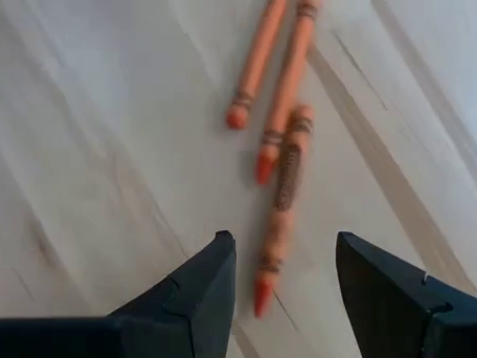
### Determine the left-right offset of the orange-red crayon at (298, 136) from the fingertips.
right: 0.2 inches

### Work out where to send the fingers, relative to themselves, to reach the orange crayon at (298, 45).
right: 0.3 inches, up: 2.5 inches and forward: 2.7 inches

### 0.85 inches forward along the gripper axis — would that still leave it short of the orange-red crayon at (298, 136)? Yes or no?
yes

